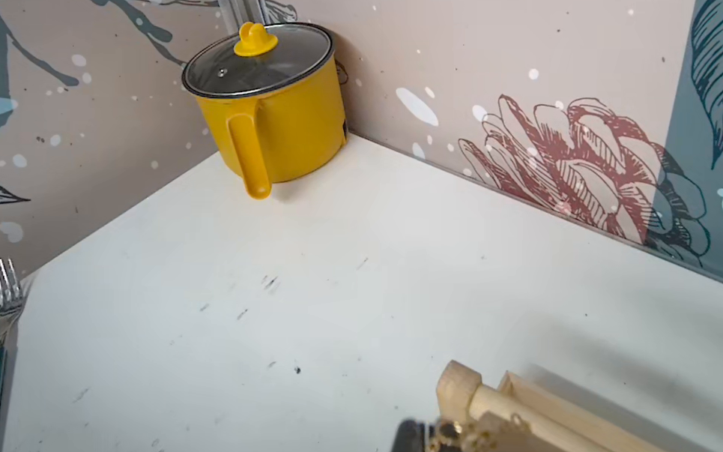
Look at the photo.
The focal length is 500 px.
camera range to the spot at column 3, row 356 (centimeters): 50.3
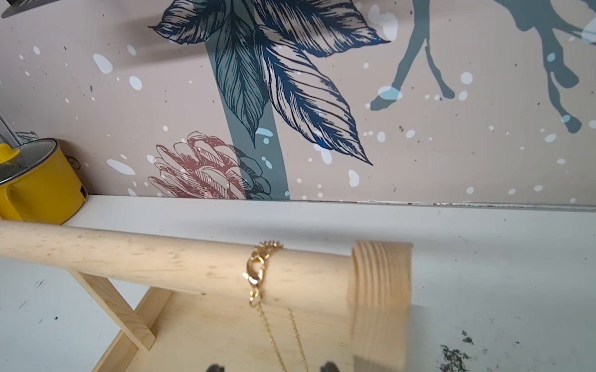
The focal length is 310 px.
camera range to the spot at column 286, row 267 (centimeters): 9.7
